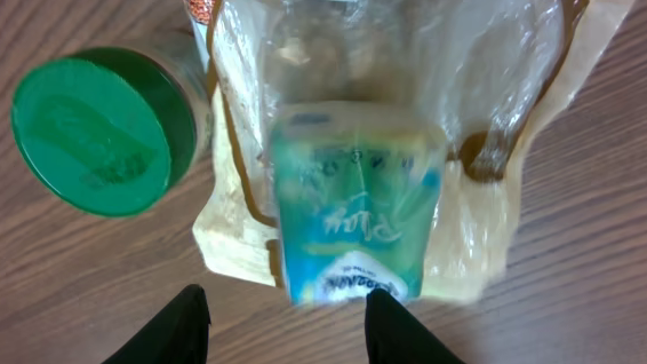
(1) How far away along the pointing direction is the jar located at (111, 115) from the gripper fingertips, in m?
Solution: 0.06 meters
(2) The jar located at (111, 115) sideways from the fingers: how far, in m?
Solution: left 0.07 meters
